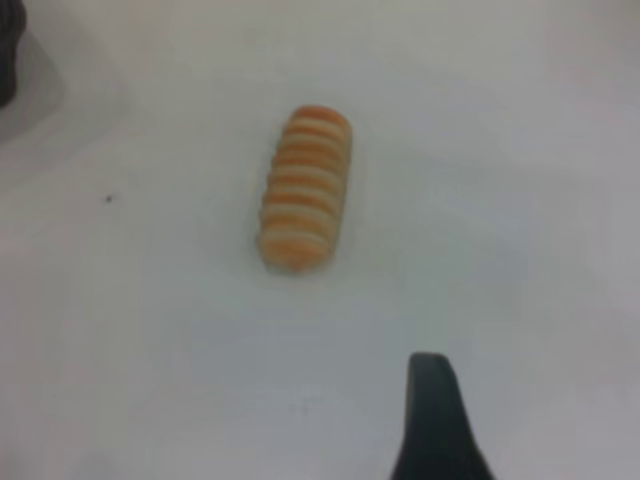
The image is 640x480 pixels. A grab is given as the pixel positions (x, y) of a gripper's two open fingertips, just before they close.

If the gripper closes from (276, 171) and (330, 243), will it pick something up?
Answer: No

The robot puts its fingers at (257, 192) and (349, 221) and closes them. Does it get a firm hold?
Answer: Yes

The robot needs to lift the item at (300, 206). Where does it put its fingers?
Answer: [[254, 183], [356, 199]]

